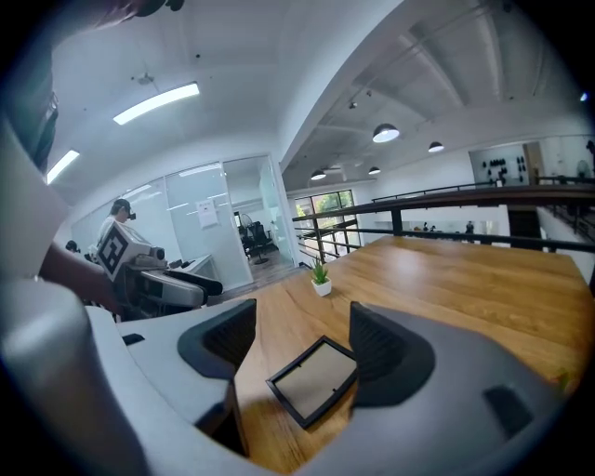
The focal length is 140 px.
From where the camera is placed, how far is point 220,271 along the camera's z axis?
7.424ft

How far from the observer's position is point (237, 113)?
204.4 cm

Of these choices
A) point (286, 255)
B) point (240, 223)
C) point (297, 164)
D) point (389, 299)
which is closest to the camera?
point (389, 299)

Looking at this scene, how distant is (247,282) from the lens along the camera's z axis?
2467mm

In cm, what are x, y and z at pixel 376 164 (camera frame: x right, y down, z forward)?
(328.5, -297.6, 514.1)

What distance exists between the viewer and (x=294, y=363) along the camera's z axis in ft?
0.702

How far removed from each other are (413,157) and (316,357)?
612.1 centimetres

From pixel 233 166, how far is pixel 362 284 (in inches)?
120.20

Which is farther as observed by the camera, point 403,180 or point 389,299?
point 403,180

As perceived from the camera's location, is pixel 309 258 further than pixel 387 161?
No

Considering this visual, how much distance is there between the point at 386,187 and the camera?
5.463 meters

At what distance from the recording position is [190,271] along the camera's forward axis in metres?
1.386

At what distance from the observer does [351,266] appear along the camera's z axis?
0.580 metres

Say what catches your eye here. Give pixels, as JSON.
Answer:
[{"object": "black railing", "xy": [483, 198]}, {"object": "glass partition", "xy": [204, 246]}, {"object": "strip light", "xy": [156, 103]}]

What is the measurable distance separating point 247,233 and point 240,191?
4.149 feet

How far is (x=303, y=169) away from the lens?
16.201 ft

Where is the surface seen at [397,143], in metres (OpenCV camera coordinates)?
(3.582, -3.317, 3.976)

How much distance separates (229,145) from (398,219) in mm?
2762
